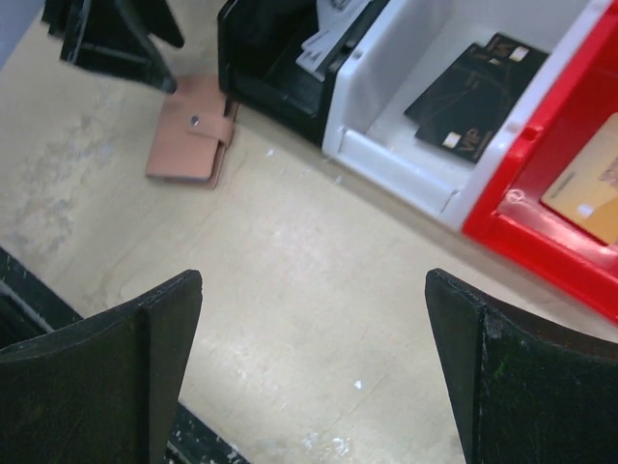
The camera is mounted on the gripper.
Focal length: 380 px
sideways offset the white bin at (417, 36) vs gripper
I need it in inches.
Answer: Right by 3.2 in
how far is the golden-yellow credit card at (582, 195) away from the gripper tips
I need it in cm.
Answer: 22.7 cm
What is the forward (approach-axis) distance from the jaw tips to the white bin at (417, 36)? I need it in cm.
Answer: 22.4 cm
